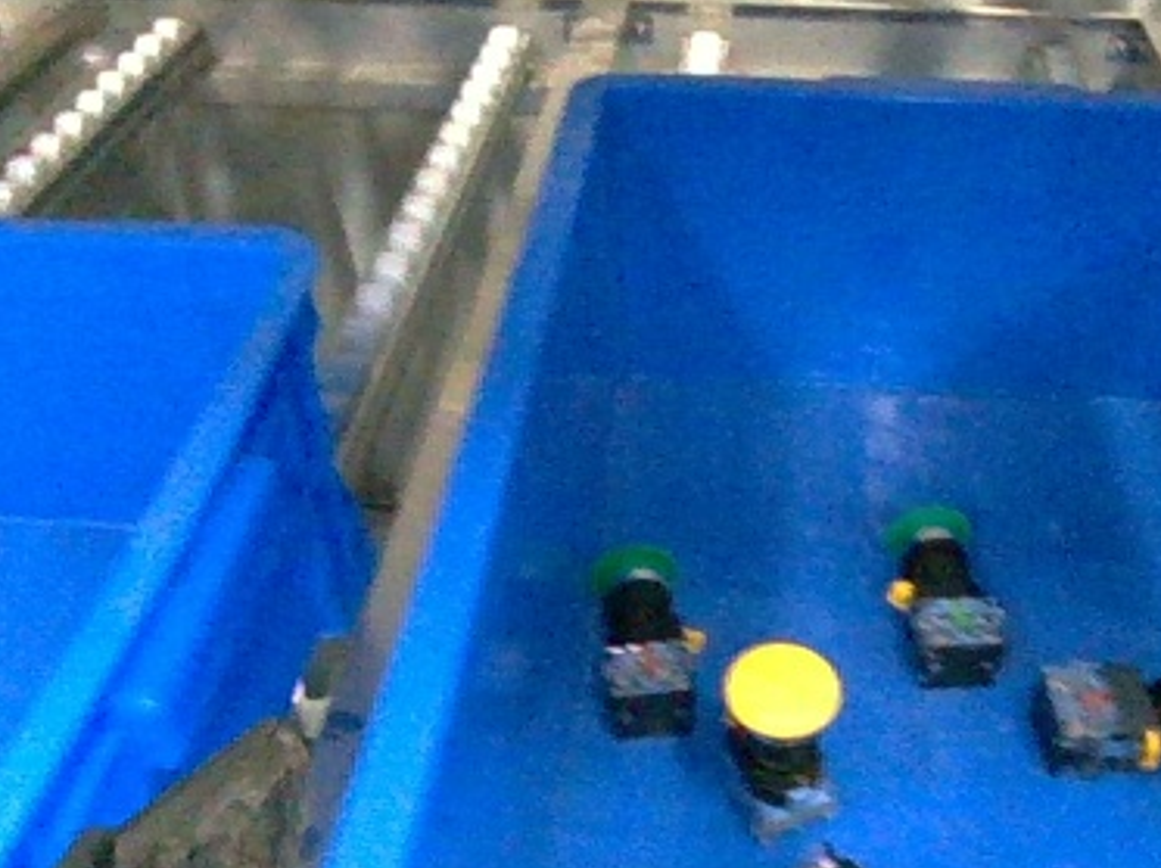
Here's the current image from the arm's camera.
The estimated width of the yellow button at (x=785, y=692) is 4 cm.
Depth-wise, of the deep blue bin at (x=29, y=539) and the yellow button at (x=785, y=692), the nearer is the yellow button.
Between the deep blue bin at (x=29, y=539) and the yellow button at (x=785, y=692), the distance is 36 cm.
